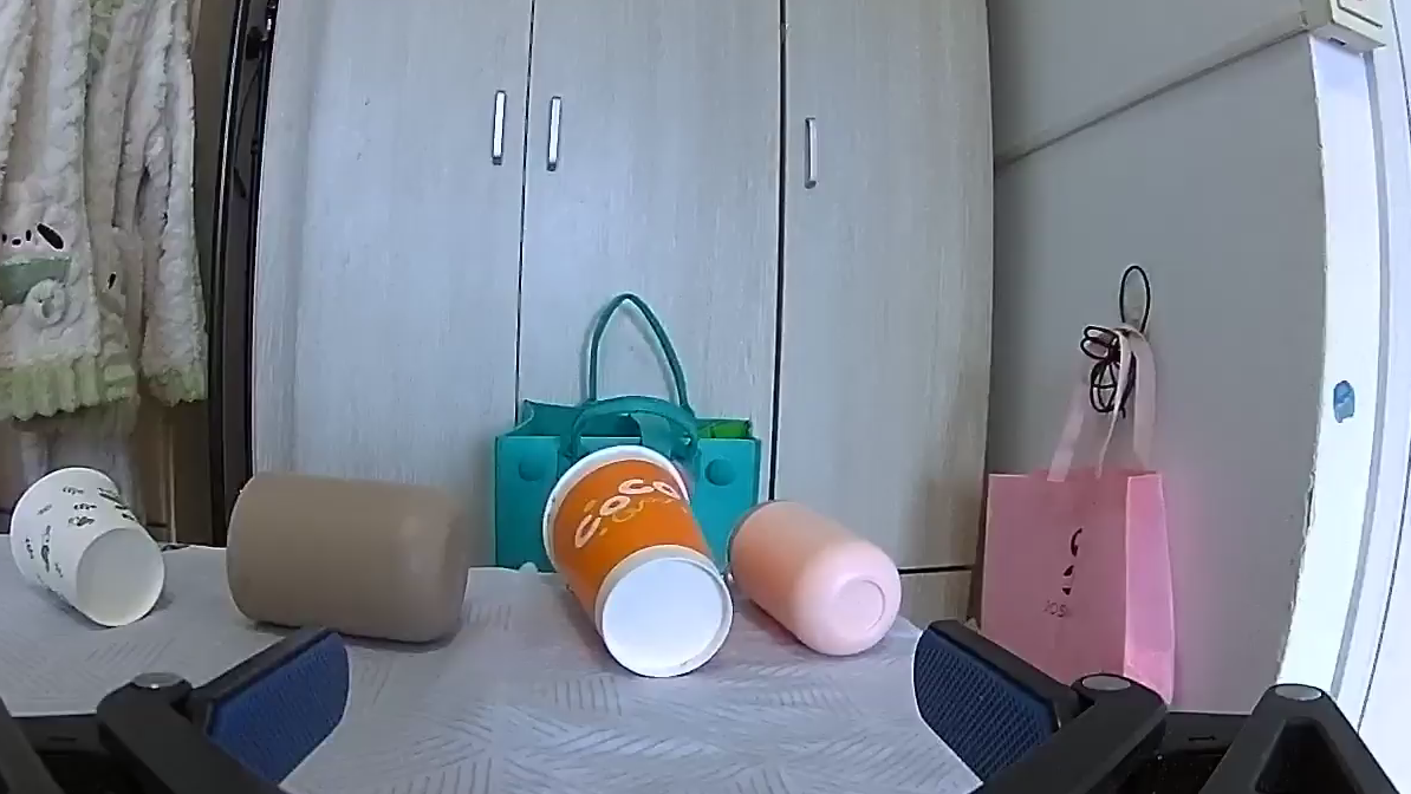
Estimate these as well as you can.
would the pink cup at 824,581 be more than 9 cm across
Write 1 for yes and 0 for no.

0

Depth check: which is nearer the camera, the pink bag at 1079,598 or the pink cup at 824,581?

The pink cup.

depth of the white leaf-printed cup at 82,545
Use centimetres.

Approximately 36.8 cm.

